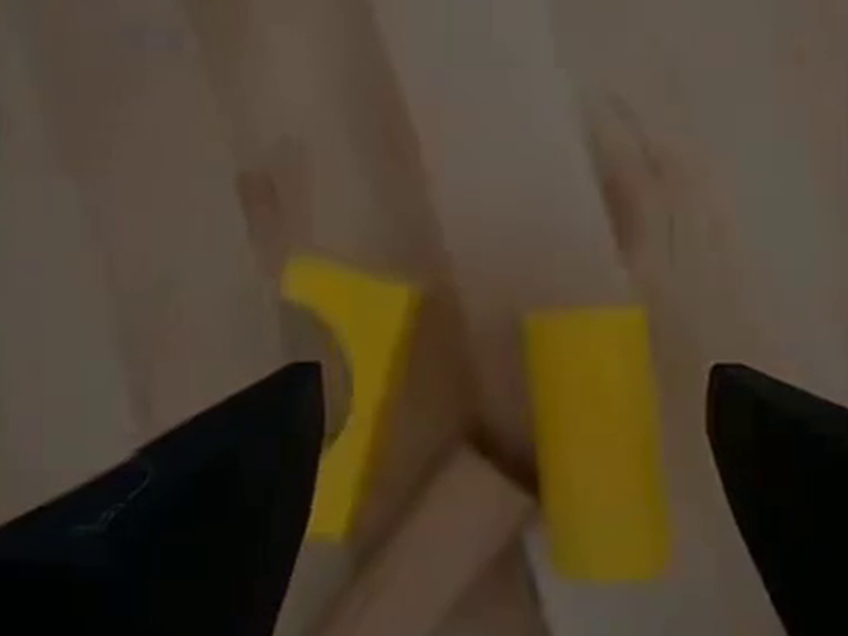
The forward distance from the fingertips along the gripper's axis to the yellow block @ 589,352 is 6 centimeters.
To grasp the yellow block @ 589,352, the jaws have to slide right.
